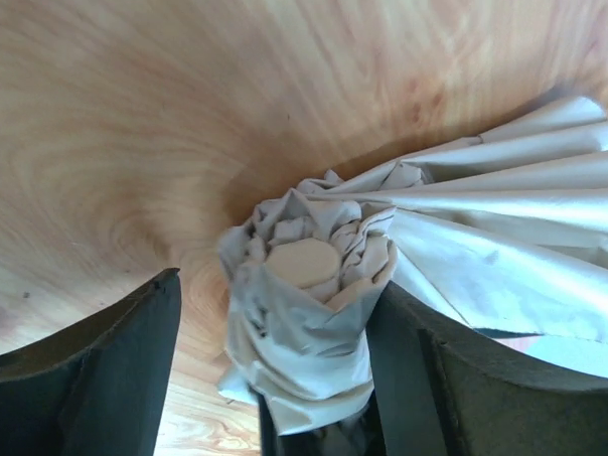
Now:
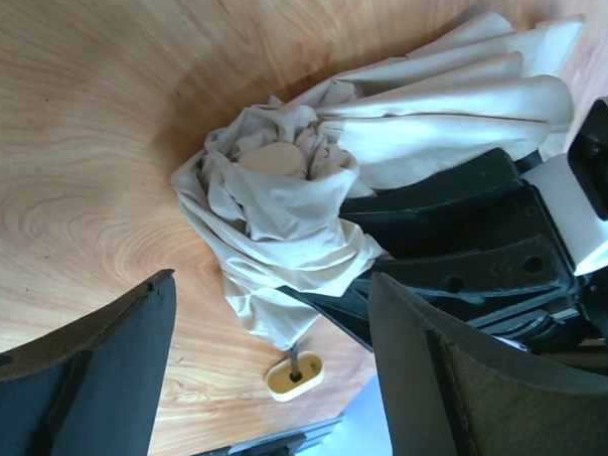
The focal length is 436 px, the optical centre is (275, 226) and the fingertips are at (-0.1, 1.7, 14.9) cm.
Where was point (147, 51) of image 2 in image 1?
[268, 68]
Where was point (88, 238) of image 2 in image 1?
[171, 257]
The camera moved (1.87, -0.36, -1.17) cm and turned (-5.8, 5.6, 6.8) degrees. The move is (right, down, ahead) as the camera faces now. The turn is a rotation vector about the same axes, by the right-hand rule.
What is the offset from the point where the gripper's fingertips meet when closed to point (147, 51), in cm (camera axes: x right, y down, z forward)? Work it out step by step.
In image 1: (268, 68)
Lens distortion: small
With the camera's turn undone = (268, 68) rotated by (5.8, -5.6, -6.8) degrees = (202, 19)
Parallax in x = 202 - 147 = 55 px
Pixels from centre = 202 - 275 = -73 px
Depth = (focal length · move right - pixels from centre · move ahead) / parallax = (436 · 1.87 - (-73) · (-1.17)) / 55 = (815.32 - 85.41) / 55 = 729.91 / 55 = 13.3 cm
Right of the camera = (x - centre x) · depth / focal length = (147 - 275) · 13.3 / 436 = -3.9 cm
Down from the camera = (y - centre y) · depth / focal length = (51 - 226) · 13.3 / 436 = -5.3 cm
From the fingertips = (right, down, depth) - fingertips = (-3.9, -5.3, 13.3) - (-0.1, 1.7, 14.9) = (-3.8, -7.0, -1.6) cm
If I closed now, would that point be between the fingertips? no
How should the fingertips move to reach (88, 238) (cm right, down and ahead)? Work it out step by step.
In image 1: (171, 257)
Lens distortion: small
With the camera's turn undone = (171, 257) rotated by (5.8, -5.6, -6.8) degrees = (127, 228)
Parallax in x = 127 - 88 = 39 px
Pixels from centre = 127 - 275 = -148 px
Depth = (focal length · move right - pixels from centre · move ahead) / parallax = (436 · 1.87 - (-148) · (-1.17)) / 39 = (815.32 - 173.16) / 39 = 642.16 / 39 = 16.5 cm
Right of the camera = (x - centre x) · depth / focal length = (88 - 275) · 16.5 / 436 = -7.1 cm
Down from the camera = (y - centre y) · depth / focal length = (238 - 226) · 16.5 / 436 = 0.5 cm
From the fingertips = (right, down, depth) - fingertips = (-7.1, 0.5, 16.5) - (-0.1, 1.7, 14.9) = (-7.0, -1.2, 1.6) cm
If I closed now, would that point be between the fingertips? no
